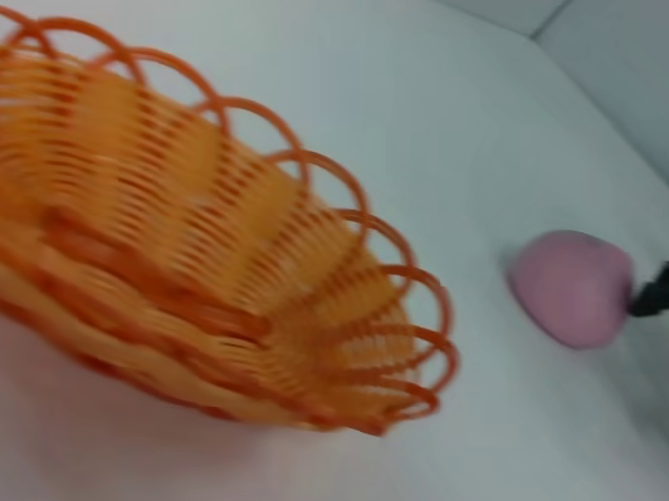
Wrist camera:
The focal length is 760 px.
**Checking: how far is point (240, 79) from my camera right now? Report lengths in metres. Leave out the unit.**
0.361

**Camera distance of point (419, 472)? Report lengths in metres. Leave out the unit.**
0.256

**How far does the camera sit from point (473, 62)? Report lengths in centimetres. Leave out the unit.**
64.4

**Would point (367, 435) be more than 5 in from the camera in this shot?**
yes

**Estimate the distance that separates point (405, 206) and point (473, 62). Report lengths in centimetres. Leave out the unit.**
30.6

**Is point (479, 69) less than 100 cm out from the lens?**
yes

